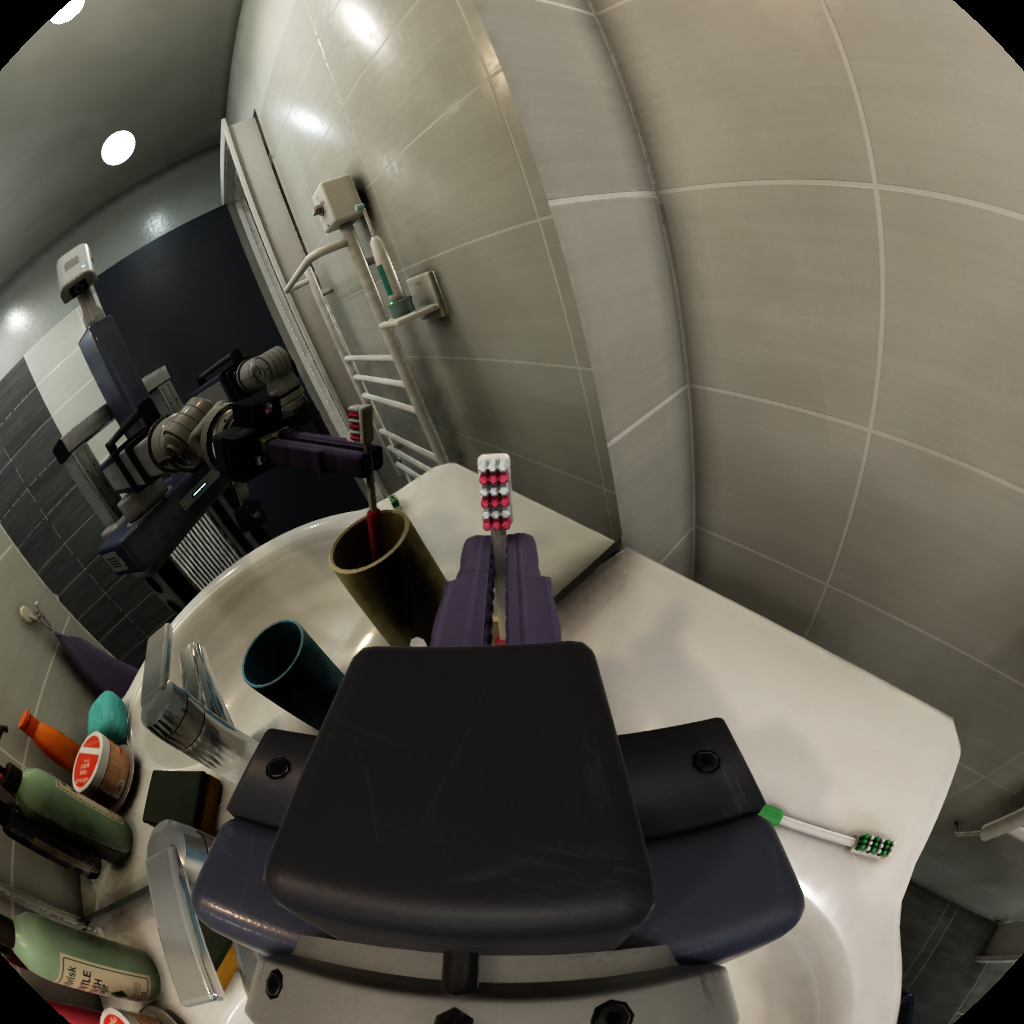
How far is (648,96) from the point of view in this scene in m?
0.20

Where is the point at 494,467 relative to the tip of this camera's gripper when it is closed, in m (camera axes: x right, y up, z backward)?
(-0.001, 0.032, 0.029)

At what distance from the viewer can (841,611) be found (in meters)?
0.36

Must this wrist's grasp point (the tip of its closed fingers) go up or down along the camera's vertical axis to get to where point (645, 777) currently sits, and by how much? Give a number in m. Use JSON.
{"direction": "down", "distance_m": 0.022}

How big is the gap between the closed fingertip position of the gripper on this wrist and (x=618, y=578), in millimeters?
215

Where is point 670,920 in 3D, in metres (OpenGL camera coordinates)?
(0.018, -0.046, -0.026)

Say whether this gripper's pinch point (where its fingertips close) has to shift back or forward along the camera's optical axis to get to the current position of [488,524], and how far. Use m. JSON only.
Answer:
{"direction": "back", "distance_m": 0.022}

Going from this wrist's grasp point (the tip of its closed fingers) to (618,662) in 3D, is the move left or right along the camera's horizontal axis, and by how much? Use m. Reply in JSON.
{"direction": "right", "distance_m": 0.086}

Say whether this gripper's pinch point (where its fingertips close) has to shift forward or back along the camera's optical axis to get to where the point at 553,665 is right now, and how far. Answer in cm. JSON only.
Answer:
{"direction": "back", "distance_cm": 12.3}

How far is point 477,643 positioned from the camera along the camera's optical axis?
99 mm

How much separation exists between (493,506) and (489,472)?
1.4 centimetres

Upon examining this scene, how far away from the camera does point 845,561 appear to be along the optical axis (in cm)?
32.9

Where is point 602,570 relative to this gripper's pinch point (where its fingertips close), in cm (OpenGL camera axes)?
(8.8, -3.7, -19.9)

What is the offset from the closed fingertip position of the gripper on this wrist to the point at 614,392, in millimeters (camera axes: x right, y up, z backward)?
(89, 116, -152)

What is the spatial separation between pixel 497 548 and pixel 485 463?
0.04m

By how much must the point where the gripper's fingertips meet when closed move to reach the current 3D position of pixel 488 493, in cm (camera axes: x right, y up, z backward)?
(-0.4, 2.3, 2.6)

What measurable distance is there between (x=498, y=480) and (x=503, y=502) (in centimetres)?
1.1

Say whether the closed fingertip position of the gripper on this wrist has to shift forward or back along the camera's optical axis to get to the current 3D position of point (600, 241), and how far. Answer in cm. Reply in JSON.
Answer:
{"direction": "forward", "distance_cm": 8.9}

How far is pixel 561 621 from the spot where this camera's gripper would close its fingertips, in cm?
19.0

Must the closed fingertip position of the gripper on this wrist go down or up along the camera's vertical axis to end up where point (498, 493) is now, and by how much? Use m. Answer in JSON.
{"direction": "up", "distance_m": 0.024}
